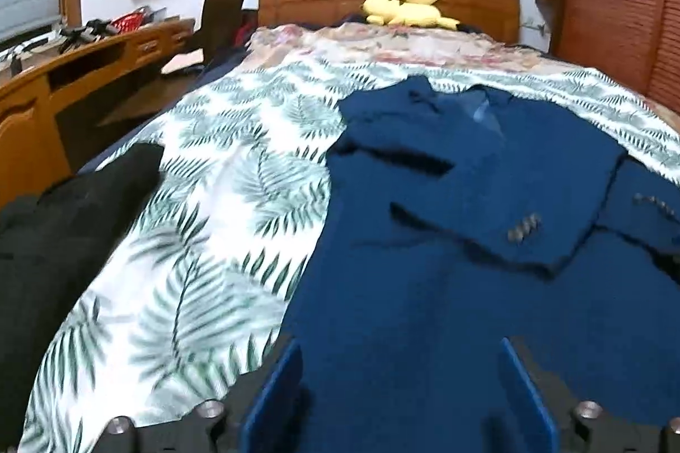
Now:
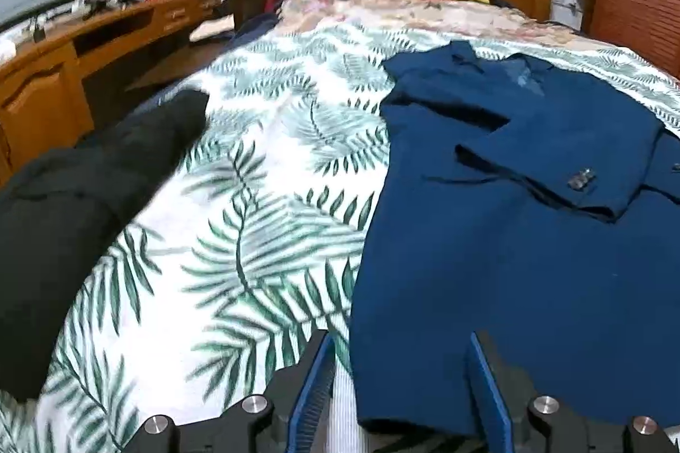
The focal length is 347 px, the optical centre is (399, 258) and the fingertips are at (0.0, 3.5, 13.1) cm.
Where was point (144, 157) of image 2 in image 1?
[97, 219]
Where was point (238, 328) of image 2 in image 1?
[170, 403]
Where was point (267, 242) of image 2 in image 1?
[201, 314]
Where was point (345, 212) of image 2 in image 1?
[276, 279]
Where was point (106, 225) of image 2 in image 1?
[64, 289]
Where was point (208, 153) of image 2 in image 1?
[160, 211]
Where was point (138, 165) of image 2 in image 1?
[92, 227]
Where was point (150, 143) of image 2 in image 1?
[103, 204]
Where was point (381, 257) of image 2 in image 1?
[302, 332]
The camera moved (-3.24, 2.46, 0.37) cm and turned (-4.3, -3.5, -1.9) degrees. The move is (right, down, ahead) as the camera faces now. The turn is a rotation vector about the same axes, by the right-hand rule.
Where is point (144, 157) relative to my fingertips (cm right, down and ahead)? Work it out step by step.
In image 1: (97, 219)
Lens distortion: too large to triangulate
Estimated depth ≈ 21.8 cm
Right of the camera ≈ -20.9 cm
Down from the camera ≈ -8.2 cm
From the fingertips = (right, down, depth) - fingertips = (-20.9, -8.2, 21.8) - (0.0, 3.5, 13.1) = (-20.9, -11.7, 8.7) cm
Would the fingertips close on that exact spot? no
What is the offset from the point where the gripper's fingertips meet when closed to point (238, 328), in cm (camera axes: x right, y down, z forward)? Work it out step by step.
In image 1: (170, 403)
Lens distortion: too large to triangulate
Estimated depth ≈ 13.7 cm
Right of the camera ≈ -7.0 cm
Down from the camera ≈ 3.1 cm
From the fingertips = (right, down, depth) - fingertips = (-7.0, 3.1, 13.7) - (0.0, 3.5, 13.1) = (-7.0, -0.4, 0.6) cm
Would the fingertips close on that exact spot? no
